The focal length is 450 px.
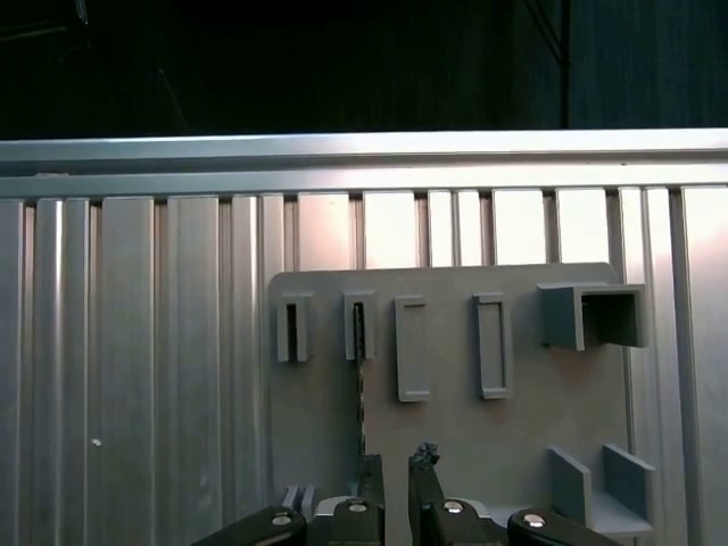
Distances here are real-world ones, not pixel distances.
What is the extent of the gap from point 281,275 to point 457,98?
3.195ft

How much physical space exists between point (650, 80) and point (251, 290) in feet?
4.141

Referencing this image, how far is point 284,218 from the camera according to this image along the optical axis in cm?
27.6

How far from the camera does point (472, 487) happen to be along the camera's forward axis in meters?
0.261

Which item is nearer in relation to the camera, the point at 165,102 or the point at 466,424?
the point at 466,424

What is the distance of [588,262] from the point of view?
0.887 feet

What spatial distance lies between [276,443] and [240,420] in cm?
2.6

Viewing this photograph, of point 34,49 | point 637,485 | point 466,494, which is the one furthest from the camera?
point 34,49

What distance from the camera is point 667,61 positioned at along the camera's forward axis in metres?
1.125

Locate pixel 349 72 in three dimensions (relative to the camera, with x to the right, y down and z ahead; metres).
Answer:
(-0.031, -0.502, 1.090)

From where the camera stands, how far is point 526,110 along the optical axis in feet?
3.582

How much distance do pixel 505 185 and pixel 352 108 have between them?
888mm

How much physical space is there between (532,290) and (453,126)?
0.908 metres

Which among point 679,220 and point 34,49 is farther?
point 34,49

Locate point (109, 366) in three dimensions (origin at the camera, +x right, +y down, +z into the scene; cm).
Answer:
(-15.0, 5.2, 26.6)

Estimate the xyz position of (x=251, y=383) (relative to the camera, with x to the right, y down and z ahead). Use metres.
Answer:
(-0.065, 0.062, 0.267)

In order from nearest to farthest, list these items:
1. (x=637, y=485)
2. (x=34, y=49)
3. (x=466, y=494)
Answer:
(x=637, y=485) < (x=466, y=494) < (x=34, y=49)

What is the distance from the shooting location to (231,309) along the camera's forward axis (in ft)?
0.884

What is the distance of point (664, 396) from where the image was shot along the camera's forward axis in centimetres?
27.0

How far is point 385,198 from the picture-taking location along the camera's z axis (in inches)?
10.80

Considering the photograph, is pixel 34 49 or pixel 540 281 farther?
pixel 34 49

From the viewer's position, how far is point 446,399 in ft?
0.860

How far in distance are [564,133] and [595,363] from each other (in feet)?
0.465
